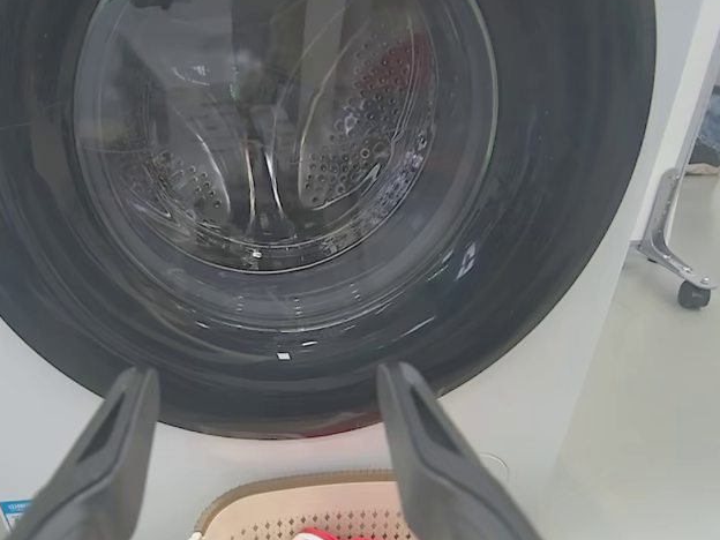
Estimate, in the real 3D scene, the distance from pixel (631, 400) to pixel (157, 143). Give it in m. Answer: about 0.783 meters
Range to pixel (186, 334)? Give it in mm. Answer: about 402 millimeters
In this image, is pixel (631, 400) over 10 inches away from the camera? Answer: yes
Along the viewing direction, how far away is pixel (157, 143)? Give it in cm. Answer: about 38.7 centimeters
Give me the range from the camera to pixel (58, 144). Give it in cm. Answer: about 33.9 centimeters
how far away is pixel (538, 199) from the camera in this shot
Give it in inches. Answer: about 16.2 inches
